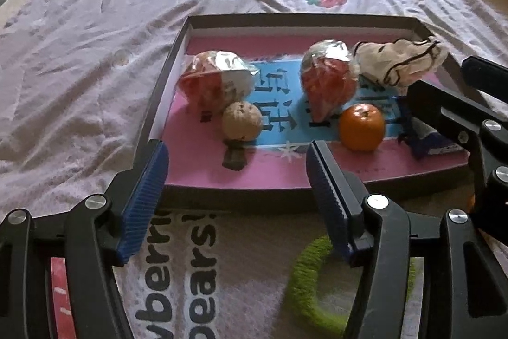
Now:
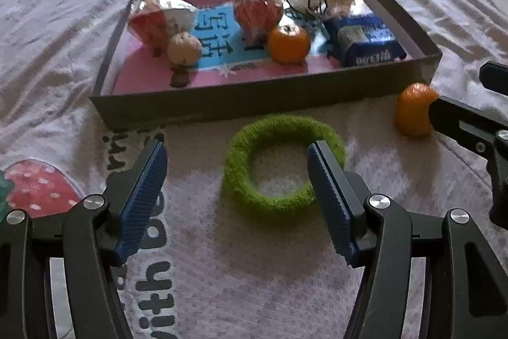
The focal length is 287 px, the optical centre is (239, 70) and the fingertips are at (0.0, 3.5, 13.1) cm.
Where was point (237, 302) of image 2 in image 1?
out of view
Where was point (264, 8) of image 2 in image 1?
[340, 83]
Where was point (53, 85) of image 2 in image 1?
[79, 135]
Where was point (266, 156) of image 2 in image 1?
[332, 265]
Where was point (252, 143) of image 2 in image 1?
[324, 259]
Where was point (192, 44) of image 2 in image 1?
[254, 119]
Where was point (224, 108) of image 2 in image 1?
[290, 208]
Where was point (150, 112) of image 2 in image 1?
[199, 199]
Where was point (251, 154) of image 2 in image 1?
[320, 270]
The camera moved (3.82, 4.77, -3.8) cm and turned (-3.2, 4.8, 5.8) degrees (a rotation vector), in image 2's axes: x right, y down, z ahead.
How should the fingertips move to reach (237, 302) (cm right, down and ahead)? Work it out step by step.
Same point in image 1: out of view, so can't triangulate
Estimated depth ≈ 12.0 cm
Right of the camera ≈ -0.1 cm
Down from the camera ≈ 12.8 cm
Offset = (right, down, depth) - fingertips = (-0.1, 12.8, 12.0) - (0.0, 3.5, 13.1) = (-0.1, 9.3, -1.1) cm
If I closed now, would that point be between the fingertips? no
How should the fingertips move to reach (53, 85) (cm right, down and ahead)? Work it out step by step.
Same point in image 1: (79, 135)
Lens distortion: too large to triangulate
Estimated depth ≈ 26.1 cm
Right of the camera ≈ -20.0 cm
Down from the camera ≈ 1.5 cm
Offset = (right, down, depth) - fingertips = (-20.0, 1.5, 26.1) - (0.0, 3.5, 13.1) = (-20.0, -2.0, 13.0) cm
If I closed now, would that point be between the fingertips? no
